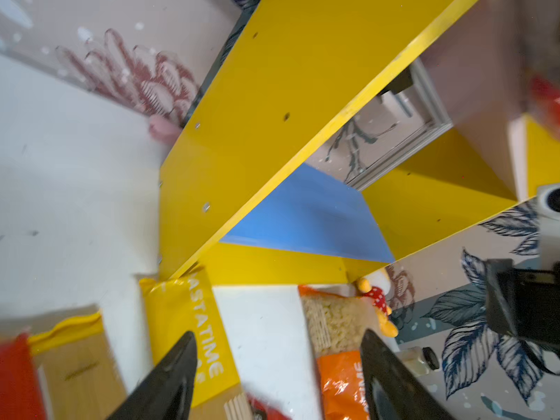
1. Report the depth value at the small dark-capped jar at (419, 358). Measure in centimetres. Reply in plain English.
The distance from the camera to the small dark-capped jar at (419, 358) is 55.4 centimetres.
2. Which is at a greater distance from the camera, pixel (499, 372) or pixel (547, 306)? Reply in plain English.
Of the pair pixel (499, 372) and pixel (547, 306), the one farther out is pixel (499, 372).
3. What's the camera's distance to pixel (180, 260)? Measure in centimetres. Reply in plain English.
Pixel (180, 260) lies at roughly 28.8 centimetres from the camera.
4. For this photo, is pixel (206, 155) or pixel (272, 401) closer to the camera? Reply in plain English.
Between pixel (206, 155) and pixel (272, 401), the lens is nearest to pixel (206, 155).
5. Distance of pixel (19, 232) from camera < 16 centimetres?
no
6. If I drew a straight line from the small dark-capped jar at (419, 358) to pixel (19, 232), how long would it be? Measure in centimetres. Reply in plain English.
Taking depth into account, the small dark-capped jar at (419, 358) and pixel (19, 232) are 73.5 centimetres apart.
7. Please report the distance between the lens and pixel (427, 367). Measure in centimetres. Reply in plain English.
The distance between the lens and pixel (427, 367) is 54.5 centimetres.
